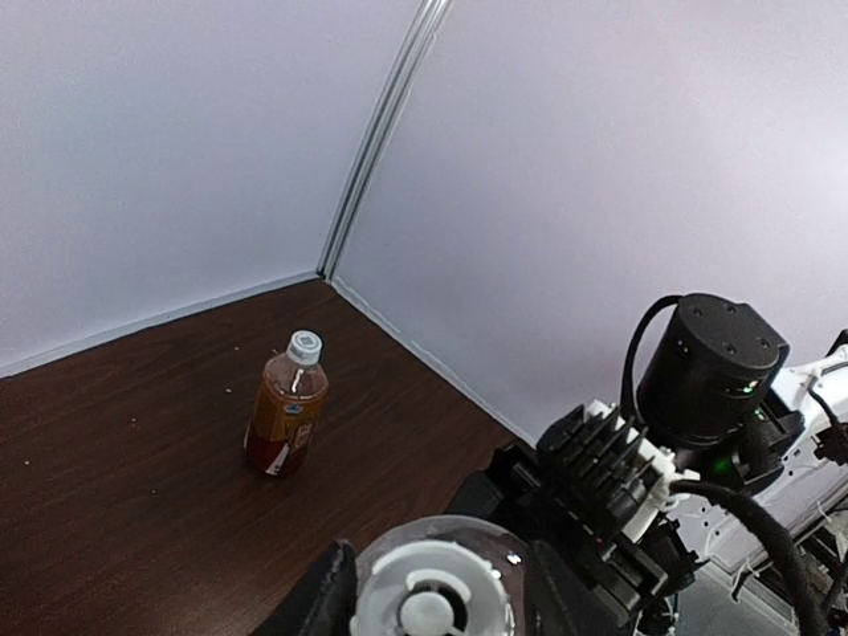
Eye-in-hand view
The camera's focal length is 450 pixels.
### Is the bottle located at column 293, row 391 neither right of the centre nor in the exact middle of the photo?
yes

### Shooting from very close at one fixed distance, which of the bottle located at column 293, row 391 or the cap located at column 305, row 345 would need more photos stitched together to cover all of it?
the bottle

### In photo terms, if a rope tied to the bottle located at column 293, row 391 is pulled rightwards, does the bottle located at column 293, row 391 move away from the centre or toward the centre?
toward the centre

### Which of the cap located at column 305, row 345 or the bottle located at column 293, row 391 would be the wrong answer to 'which is bigger in real life?'
the cap

